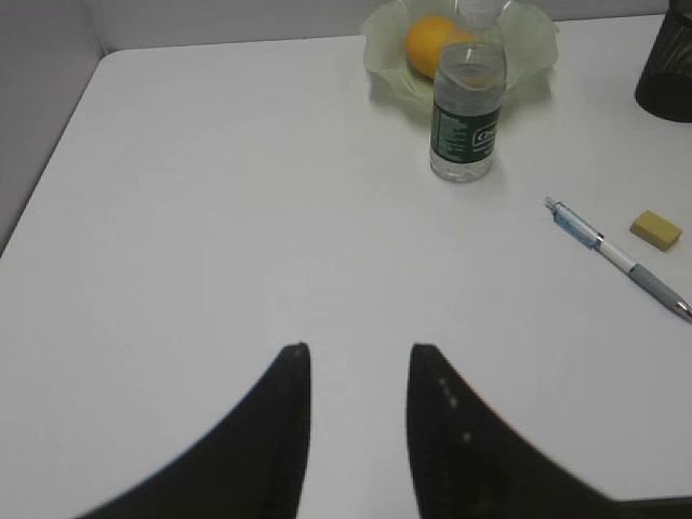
distance from camera to the surface at column 170, row 130: 57.9cm.
camera-to-surface at column 599, row 217 distance: 46.4cm.
Euclidean the surface at column 170, row 130–the surface at column 688, row 296: 50.8cm.
distance from camera to the surface at column 338, row 307: 41.6cm.
farther item, the surface at column 451, row 500 vs the surface at column 688, row 296: The surface at column 688, row 296.
the surface at column 369, row 437 camera depth: 34.9cm.
sensor-to-surface at column 417, row 446 distance: 10.5cm.
